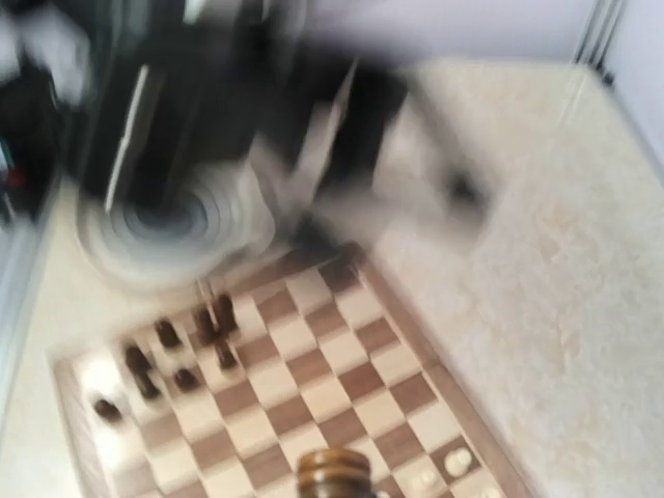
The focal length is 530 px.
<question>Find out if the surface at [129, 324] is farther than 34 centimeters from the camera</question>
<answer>yes</answer>
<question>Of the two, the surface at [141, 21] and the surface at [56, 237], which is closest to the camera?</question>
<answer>surface at [141, 21]</answer>
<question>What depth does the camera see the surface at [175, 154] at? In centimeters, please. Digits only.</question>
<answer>13.9</answer>
